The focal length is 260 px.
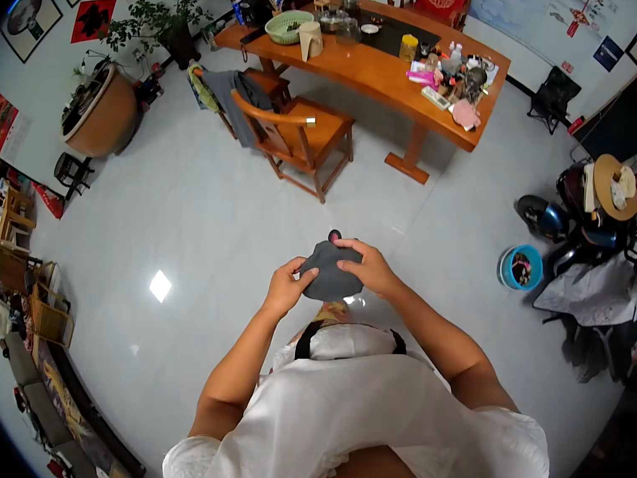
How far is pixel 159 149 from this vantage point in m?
1.813

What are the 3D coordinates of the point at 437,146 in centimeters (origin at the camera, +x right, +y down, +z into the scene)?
(68.8, -54.0, 132.6)

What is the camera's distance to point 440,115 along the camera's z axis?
0.805 meters

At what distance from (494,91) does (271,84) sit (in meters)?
1.208

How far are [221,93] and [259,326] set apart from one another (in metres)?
1.078

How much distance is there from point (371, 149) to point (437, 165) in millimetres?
431

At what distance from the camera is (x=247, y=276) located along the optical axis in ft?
4.907

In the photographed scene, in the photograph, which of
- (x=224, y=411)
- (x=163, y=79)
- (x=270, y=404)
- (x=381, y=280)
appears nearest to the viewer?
(x=270, y=404)

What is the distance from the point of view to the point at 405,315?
42.0 centimetres

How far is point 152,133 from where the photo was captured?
6.097 ft

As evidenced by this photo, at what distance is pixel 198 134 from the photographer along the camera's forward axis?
1.797 metres

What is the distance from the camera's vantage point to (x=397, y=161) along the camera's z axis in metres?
1.513

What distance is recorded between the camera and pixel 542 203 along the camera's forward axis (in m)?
1.053

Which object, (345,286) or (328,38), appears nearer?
(345,286)

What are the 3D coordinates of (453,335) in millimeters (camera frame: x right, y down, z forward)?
(232, 174, 386)

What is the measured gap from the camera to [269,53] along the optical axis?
41.91 inches

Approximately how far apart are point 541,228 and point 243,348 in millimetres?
1653

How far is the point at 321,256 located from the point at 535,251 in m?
1.388

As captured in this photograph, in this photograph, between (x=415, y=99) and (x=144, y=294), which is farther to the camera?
(x=144, y=294)

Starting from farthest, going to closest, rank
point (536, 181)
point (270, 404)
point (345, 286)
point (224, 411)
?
point (536, 181), point (345, 286), point (224, 411), point (270, 404)

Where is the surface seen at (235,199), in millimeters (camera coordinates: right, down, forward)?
(-535, -244, 1585)

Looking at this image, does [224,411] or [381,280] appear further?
[381,280]

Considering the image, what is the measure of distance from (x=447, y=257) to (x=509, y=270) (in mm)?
391
